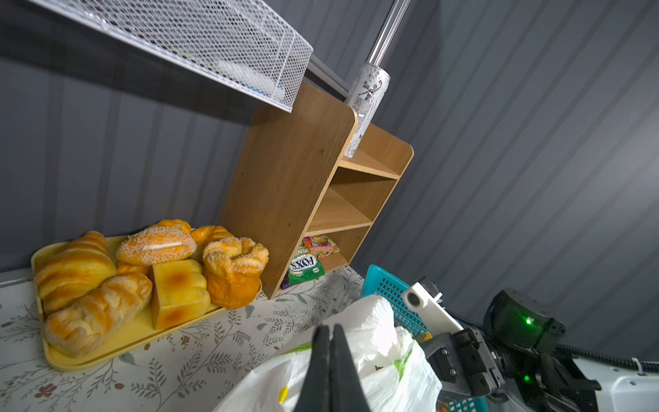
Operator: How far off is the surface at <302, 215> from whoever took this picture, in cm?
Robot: 44.4 cm.
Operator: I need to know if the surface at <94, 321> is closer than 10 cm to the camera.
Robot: No.
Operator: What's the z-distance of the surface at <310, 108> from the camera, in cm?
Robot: 42.9 cm.
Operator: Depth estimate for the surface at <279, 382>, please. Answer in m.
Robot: 0.152 m.
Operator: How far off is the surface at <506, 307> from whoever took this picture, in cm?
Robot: 32.3 cm.
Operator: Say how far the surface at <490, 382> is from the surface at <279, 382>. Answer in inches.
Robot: 10.3 in.
